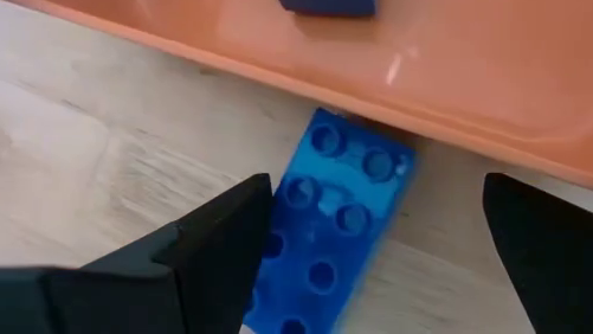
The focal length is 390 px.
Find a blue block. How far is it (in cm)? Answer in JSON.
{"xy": [328, 218], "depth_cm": 9.9}
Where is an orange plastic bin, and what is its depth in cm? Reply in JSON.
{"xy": [527, 26], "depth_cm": 11.5}
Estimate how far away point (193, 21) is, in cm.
13.3
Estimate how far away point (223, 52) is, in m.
0.129
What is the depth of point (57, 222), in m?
0.132
